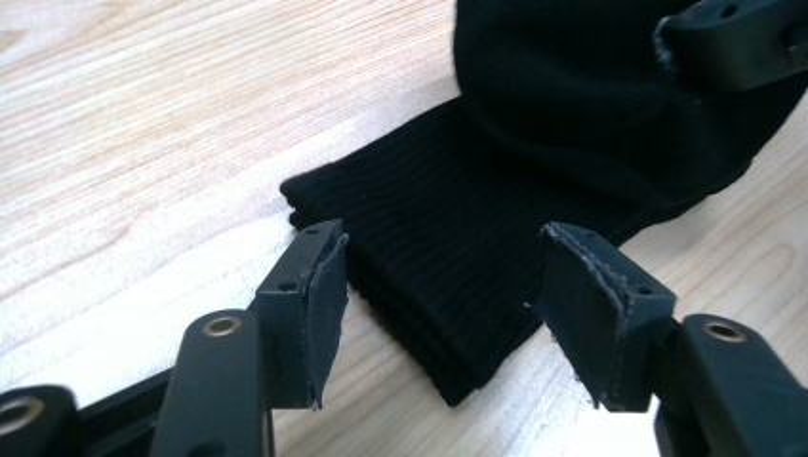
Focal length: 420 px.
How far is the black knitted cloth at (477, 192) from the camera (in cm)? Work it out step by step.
Real span: about 9.5 cm
Edge pixels: (361, 293), (653, 42)
Apparent span = sqrt((653 - 361)^2 + (293 - 42)^2) = 385 px
Distance from the camera = focal length * real span / apparent span = 420 * 9.5 / 385 = 10.4 cm
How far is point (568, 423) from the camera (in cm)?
11.4
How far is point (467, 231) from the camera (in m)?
0.12
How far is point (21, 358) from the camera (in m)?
0.10
